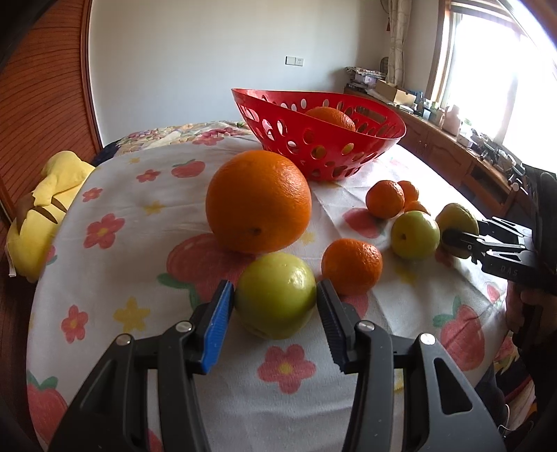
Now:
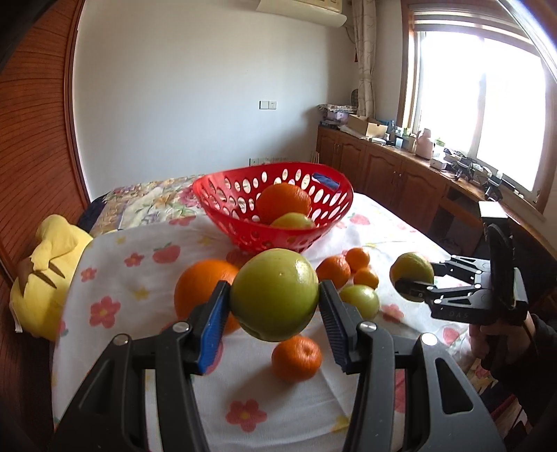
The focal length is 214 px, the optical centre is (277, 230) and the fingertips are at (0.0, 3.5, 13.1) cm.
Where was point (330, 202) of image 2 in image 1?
[375, 133]
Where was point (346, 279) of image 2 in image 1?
[399, 208]
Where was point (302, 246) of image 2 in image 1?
[352, 166]
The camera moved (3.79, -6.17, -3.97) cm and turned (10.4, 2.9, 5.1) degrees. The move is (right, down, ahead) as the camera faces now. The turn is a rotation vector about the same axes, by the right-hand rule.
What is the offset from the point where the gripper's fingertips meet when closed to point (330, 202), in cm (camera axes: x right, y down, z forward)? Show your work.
Match in image 1: (375, 133)
Lens distortion: too large to triangulate
Depth ≈ 36.4 cm
Right of the camera ≈ 9.3 cm
Down from the camera ≈ -4.8 cm
From the fingertips = (right, down, depth) − fingertips = (9.3, -4.8, 36.4) − (0.0, 3.5, 13.1) = (9.3, -8.3, 23.3) cm
Would the fingertips close on that exact spot? no
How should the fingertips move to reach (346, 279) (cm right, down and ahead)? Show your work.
Match in image 1: (399, 208)
Lens distortion: too large to triangulate
Depth ≈ 25.8 cm
Right of the camera ≈ 8.9 cm
Down from the camera ≈ 6.3 cm
From the fingertips = (right, down, depth) − fingertips = (8.9, 6.3, 25.8) − (0.0, 3.5, 13.1) = (8.9, 2.8, 12.7) cm
Would the fingertips close on that exact spot? no
